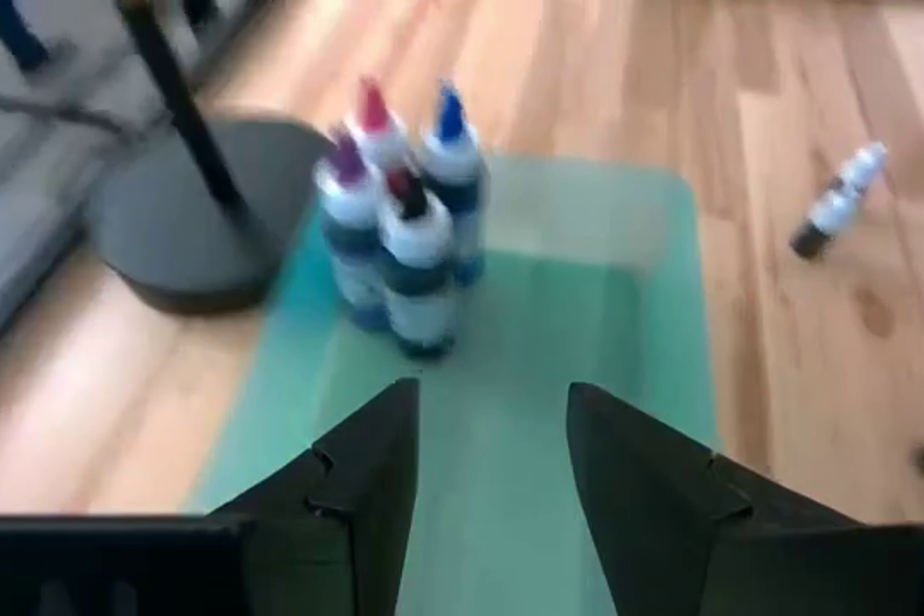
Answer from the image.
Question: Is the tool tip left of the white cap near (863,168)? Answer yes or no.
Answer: Yes.

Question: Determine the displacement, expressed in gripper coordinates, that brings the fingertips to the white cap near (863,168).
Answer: 0.234 m to the right, then 0.025 m up, then 0.242 m forward.

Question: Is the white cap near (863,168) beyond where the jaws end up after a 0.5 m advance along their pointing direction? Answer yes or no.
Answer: No.

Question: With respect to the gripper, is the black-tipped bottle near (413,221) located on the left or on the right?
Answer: Left.

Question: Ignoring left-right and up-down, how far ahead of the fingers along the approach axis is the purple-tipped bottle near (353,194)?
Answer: About 0.150 m.

